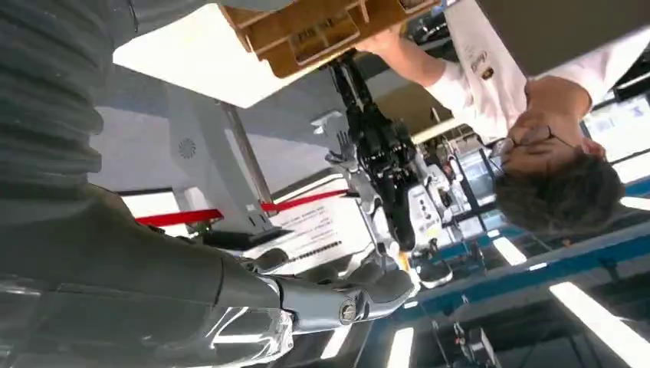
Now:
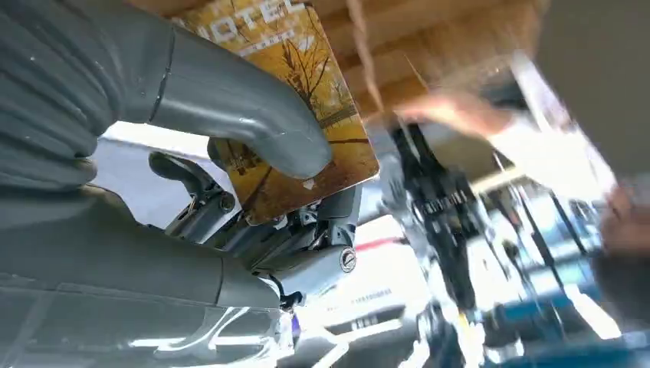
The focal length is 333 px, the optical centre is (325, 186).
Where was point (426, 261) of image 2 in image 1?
[372, 205]
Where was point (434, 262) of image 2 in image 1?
[379, 206]
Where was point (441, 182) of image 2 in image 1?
[384, 133]
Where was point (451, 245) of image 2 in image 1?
[393, 191]
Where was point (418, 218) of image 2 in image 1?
[363, 167]
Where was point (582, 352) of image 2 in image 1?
[498, 280]
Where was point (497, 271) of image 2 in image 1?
[433, 214]
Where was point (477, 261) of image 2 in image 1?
[416, 205]
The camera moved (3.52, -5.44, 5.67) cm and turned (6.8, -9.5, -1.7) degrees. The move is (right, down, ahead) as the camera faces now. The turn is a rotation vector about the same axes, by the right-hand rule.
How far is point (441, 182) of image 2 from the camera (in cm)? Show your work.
Match in image 1: (384, 133)
Lens distortion: small
Without the rotation = (384, 133) rotated by (-6.8, 9.5, 1.7) degrees = (443, 174)
Disparity in y = 174 − 182 = -8 px, too small to triangulate
Estimated depth ≈ 214.9 cm
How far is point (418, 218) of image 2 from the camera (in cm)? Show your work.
Match in image 1: (363, 167)
Lens distortion: small
Without the rotation = (363, 167) rotated by (-6.8, 9.5, 1.7) degrees = (421, 209)
Disparity in y = 209 − 218 = -9 px, too small to triangulate
Estimated depth ≈ 202.6 cm
